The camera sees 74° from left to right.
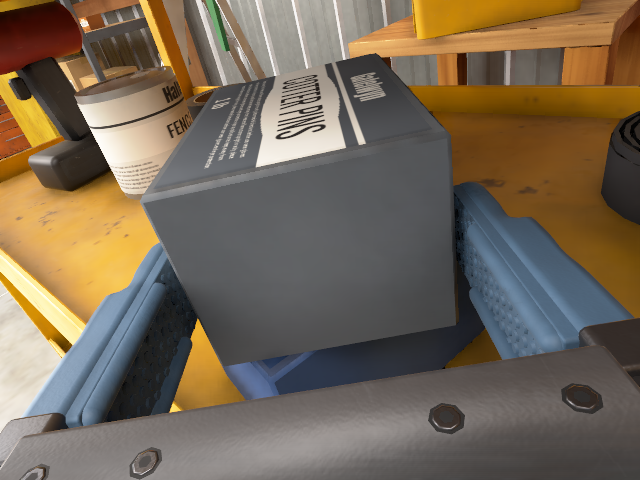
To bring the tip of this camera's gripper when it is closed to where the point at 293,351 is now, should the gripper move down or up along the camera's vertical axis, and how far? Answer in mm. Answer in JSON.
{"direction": "down", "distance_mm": 36}

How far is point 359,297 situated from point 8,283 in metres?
0.76

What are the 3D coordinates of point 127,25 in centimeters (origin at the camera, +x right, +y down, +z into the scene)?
(-105.7, -117.8, 233.4)

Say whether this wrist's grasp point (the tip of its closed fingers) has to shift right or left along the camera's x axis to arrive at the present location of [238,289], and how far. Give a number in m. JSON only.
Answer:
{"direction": "left", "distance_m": 0.025}

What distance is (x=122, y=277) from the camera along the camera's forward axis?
0.35 m

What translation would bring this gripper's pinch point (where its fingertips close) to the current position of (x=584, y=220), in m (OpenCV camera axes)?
(0.181, -0.016, 0.137)

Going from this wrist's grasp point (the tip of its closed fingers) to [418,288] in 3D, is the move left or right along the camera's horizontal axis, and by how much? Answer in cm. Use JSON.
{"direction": "right", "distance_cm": 3.2}

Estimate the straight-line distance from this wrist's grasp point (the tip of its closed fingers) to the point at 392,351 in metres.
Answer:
0.06

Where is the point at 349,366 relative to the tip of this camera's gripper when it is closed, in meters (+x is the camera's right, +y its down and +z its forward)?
(0.012, 0.047, 0.013)

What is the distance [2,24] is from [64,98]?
3.81 inches

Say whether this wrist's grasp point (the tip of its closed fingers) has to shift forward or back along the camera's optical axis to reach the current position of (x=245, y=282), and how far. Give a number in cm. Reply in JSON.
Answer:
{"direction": "back", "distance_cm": 2.3}

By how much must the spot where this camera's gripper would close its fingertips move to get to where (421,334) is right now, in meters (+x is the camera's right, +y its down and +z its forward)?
(0.046, 0.040, 0.038)

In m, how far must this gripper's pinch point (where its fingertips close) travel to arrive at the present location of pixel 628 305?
0.18

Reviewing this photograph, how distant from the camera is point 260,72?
4.688 feet

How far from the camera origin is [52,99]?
1.767ft

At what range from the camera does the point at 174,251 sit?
124mm

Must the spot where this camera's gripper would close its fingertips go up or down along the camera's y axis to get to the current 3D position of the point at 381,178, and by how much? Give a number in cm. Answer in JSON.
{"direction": "up", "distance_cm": 1.9}

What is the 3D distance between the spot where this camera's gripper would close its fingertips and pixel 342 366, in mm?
48

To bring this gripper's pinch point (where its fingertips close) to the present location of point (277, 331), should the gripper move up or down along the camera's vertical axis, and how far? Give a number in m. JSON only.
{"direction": "down", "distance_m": 0.028}

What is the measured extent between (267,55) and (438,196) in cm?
233.0
